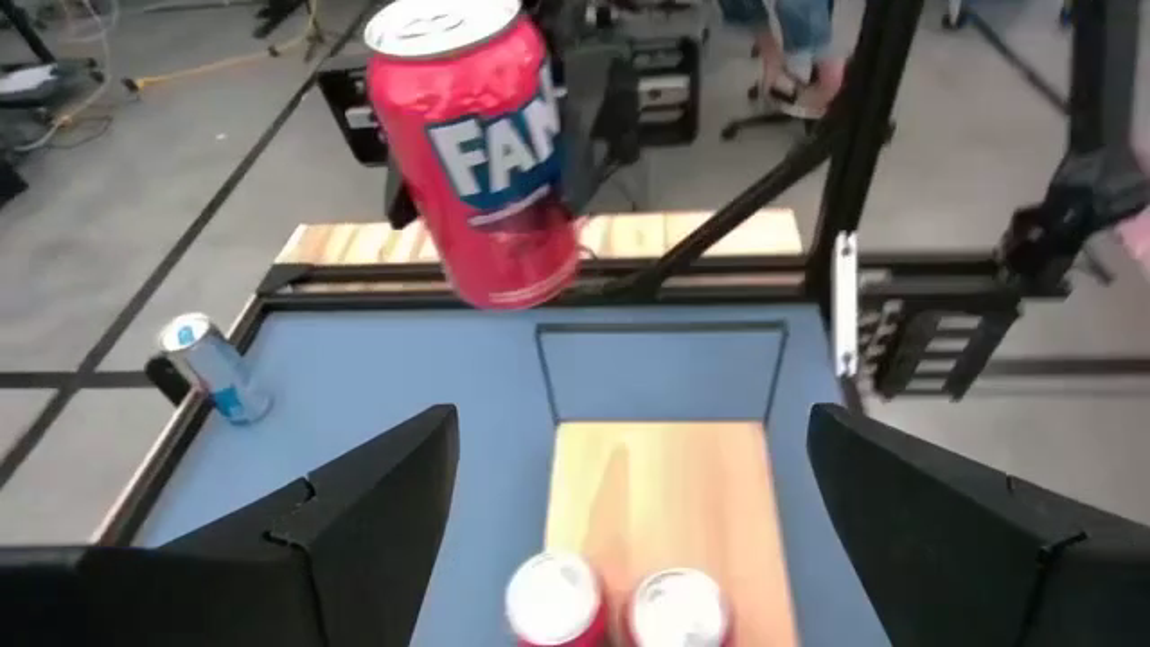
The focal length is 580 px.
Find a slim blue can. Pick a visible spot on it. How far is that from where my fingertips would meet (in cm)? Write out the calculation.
Where the fingertips would meet: at (634, 431), depth ≈ 11.0 cm
Slim blue can: at (205, 358), depth ≈ 59.6 cm
Ahead = object depth - fingertip depth = 59.6 - 11.0 = 48.6 cm
Right of the fingertips ≈ -39.7 cm
Down from the fingertips ≈ 1.1 cm
Distance = √(ahead² + right² + down²) = √(48.6² + (-39.7)² + 1.1²) = 62.8 cm
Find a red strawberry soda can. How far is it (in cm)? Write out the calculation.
Location: (676, 613)
Edges: (626, 607), (728, 607)
Apparent span = 728 - 626 = 102 px
Physical span ≈ 6.0 cm
Distance from the camera = focal length × physical span / apparent span = 580 × 6.0 / 102 = 34.1 cm
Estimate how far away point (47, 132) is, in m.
3.194
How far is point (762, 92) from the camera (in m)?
2.498
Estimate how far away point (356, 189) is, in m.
2.652
